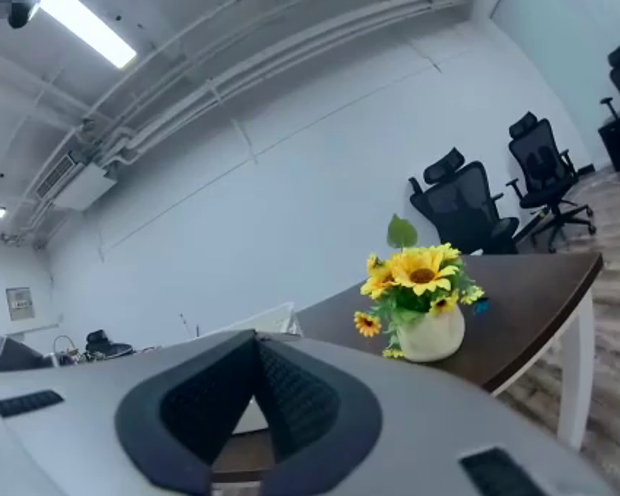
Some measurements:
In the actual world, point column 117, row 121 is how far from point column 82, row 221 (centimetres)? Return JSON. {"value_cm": 187.3}
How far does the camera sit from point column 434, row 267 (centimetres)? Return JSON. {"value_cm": 31.6}
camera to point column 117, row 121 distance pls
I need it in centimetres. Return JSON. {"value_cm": 159.0}
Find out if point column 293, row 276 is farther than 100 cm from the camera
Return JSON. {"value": true}
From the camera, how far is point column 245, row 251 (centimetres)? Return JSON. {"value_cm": 210.8}
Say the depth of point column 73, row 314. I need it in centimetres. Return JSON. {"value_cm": 223.9}
